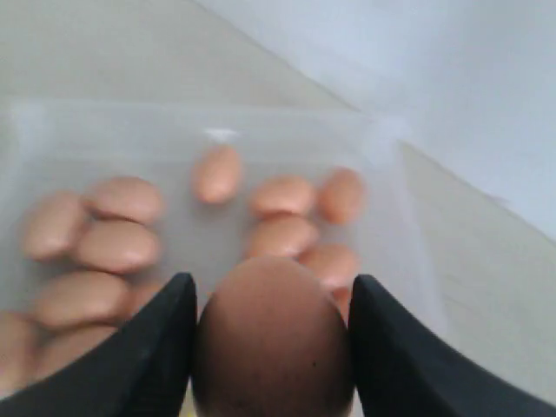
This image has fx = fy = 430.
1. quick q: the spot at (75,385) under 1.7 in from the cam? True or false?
False
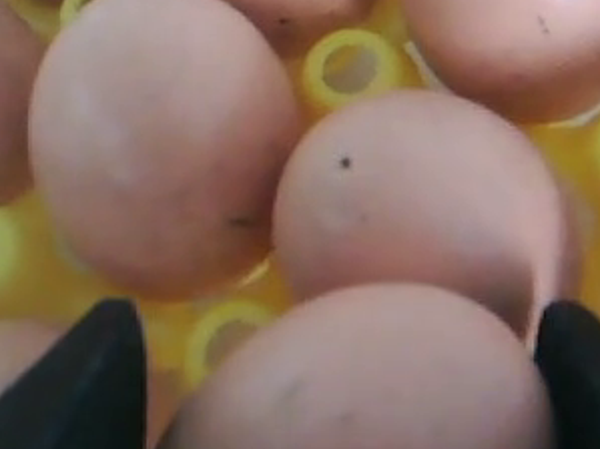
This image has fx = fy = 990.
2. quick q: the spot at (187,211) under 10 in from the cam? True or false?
True
